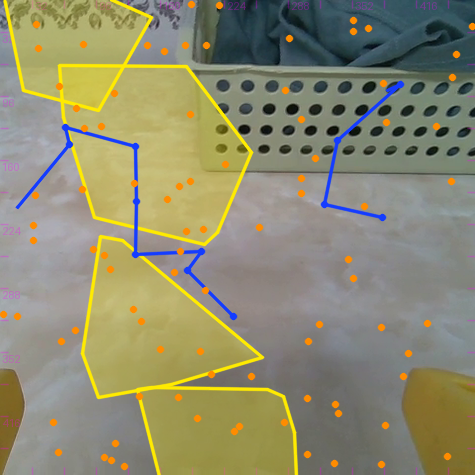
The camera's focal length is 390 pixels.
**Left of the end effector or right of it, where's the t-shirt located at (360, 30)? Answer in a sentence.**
To grasp the t-shirt located at (360, 30), the jaws have to slide right.

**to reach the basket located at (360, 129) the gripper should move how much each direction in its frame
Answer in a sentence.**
Your fingertips get to the basket located at (360, 129) if you move the hand 4.0 inches right, 1.1 inches up and 7.9 inches forward.

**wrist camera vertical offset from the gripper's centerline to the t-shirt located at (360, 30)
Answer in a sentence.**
In the gripper's own frame, the t-shirt located at (360, 30)'s up/down displacement from the approach line is 3.4 inches up.

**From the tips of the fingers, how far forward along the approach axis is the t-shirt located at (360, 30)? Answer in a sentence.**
In the pointing direction, the distance still to close between the jaws and the t-shirt located at (360, 30) is 7.6 inches.

